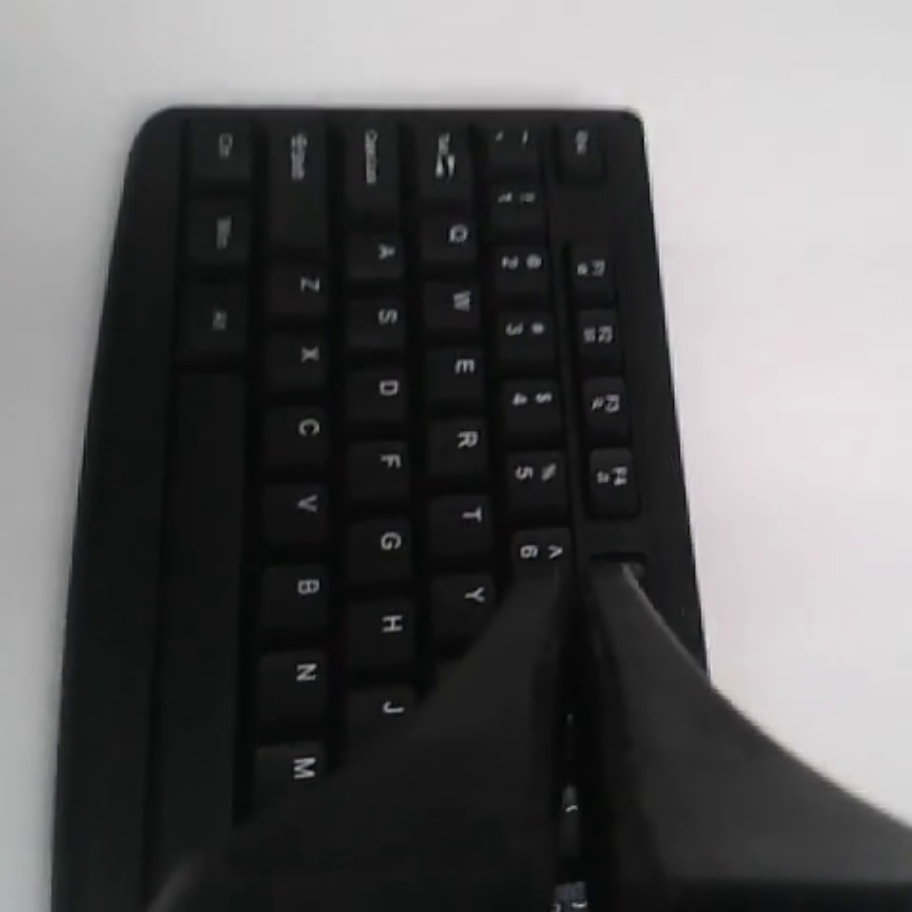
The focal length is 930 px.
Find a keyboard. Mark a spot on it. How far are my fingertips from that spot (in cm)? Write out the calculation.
Where the fingertips would meet: at (573, 680), depth ≈ 12.0 cm
Keyboard: at (382, 394), depth ≈ 23.2 cm
Ahead = object depth - fingertip depth = 23.2 - 12.0 = 11.2 cm
Right of the fingertips ≈ -4.6 cm
Down from the fingertips ≈ -3.9 cm
Straight-line distance = sqrt(ahead^2 + right^2 + down^2) = sqrt(11.2^2 + (-4.6)^2 + (-3.9)^2) = 12.7 cm
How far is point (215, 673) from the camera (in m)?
0.207
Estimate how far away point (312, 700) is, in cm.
20.8
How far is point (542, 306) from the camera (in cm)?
24.7
